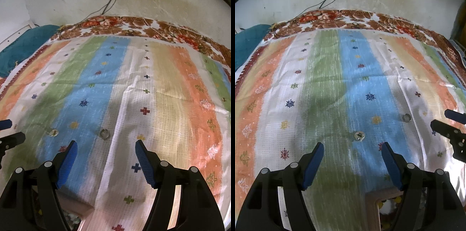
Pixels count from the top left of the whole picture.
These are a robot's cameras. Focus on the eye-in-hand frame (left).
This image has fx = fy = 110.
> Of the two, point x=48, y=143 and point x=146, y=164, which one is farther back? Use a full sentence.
As for point x=48, y=143 and point x=146, y=164, the farther away is point x=48, y=143.
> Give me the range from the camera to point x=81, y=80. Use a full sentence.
The image puts point x=81, y=80 at a depth of 29.5 cm.
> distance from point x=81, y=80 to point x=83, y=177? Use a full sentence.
The Euclidean distance from point x=81, y=80 to point x=83, y=177 measures 25.3 cm.
